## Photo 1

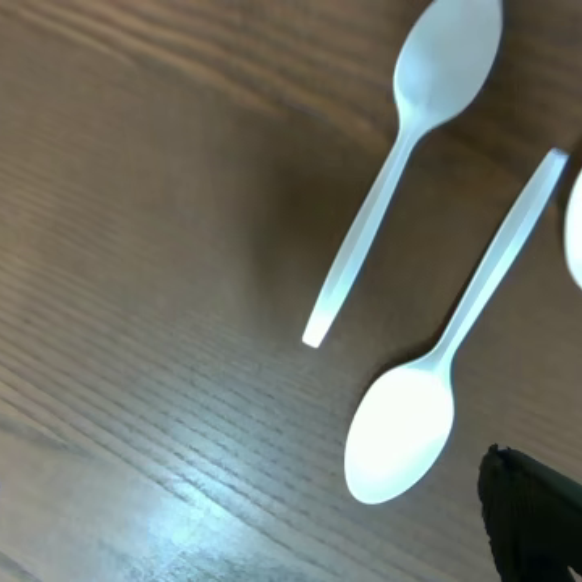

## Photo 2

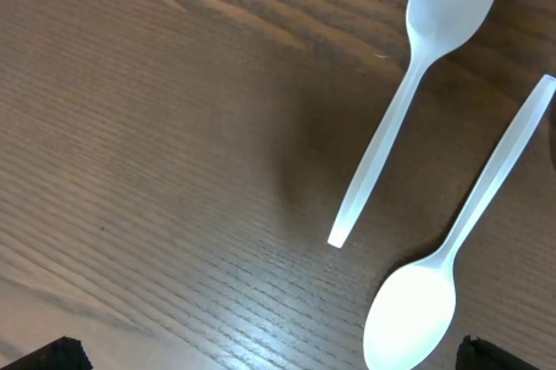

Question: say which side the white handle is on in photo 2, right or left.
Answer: Right.

